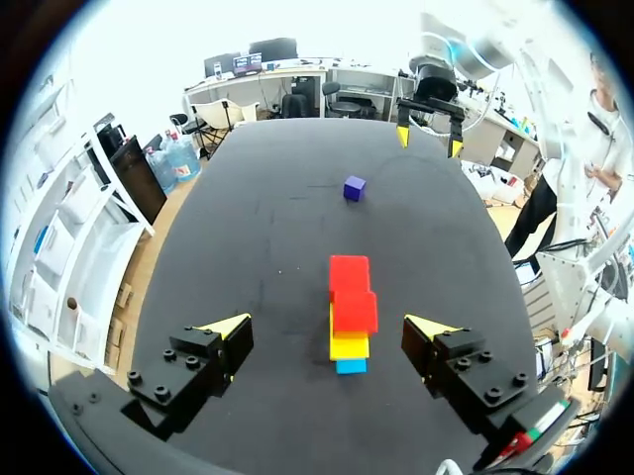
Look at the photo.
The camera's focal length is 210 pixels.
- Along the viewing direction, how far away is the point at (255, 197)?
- Approx. 377mm.
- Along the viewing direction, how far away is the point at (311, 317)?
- Approx. 252mm.
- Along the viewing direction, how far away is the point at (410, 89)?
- Approx. 2019mm.
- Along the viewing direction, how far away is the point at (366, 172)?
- Approx. 427mm.
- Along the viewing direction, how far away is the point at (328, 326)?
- Approx. 245mm.
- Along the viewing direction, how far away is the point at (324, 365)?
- Approx. 215mm.
